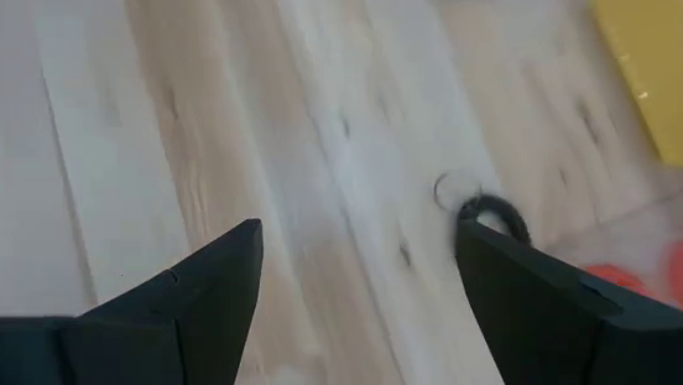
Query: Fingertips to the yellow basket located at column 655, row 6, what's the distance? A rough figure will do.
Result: About 10 inches from the yellow basket.
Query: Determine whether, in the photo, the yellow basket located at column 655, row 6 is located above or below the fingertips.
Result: In the photo, the yellow basket located at column 655, row 6 is above the fingertips.
